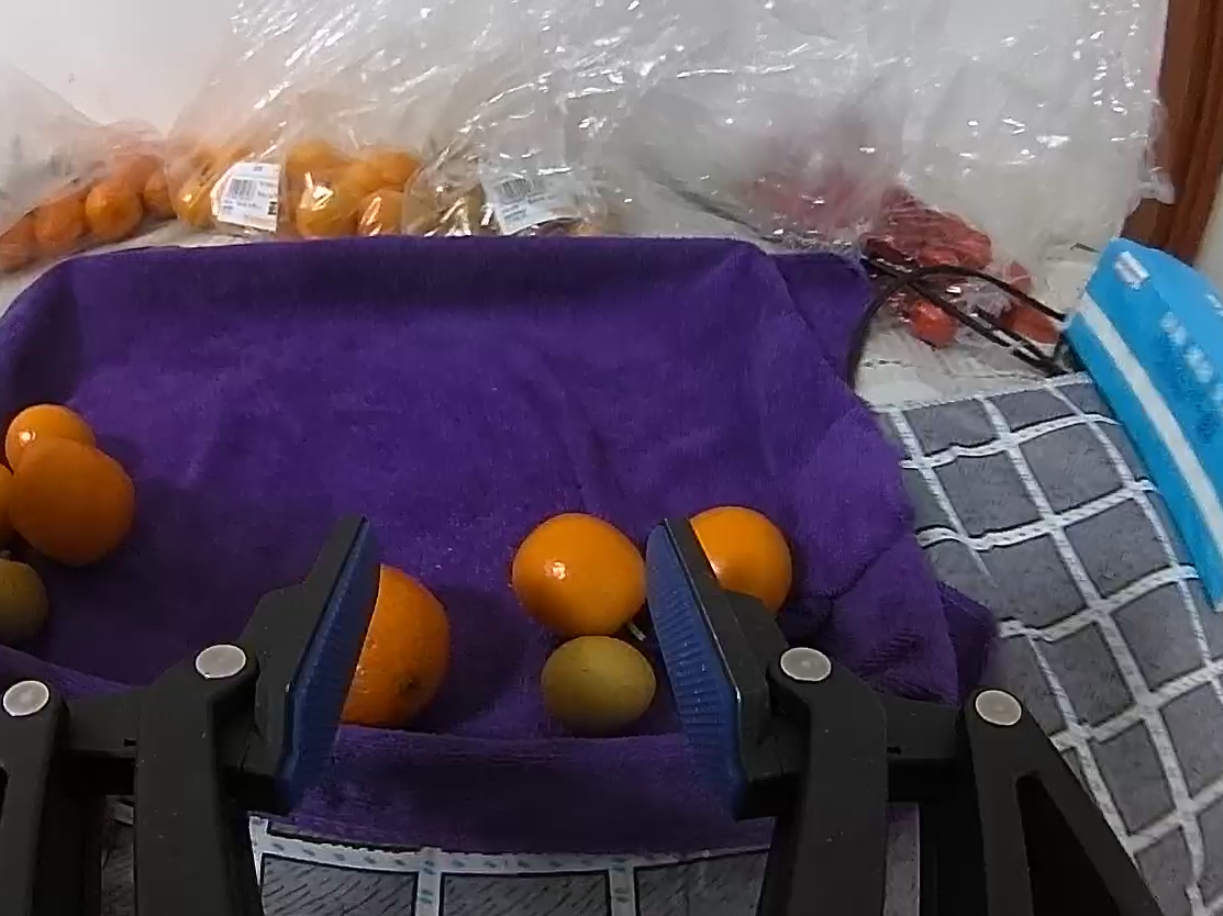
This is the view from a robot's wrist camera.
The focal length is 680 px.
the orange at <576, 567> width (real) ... 3.2cm
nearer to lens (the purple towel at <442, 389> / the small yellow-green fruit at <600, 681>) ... the small yellow-green fruit
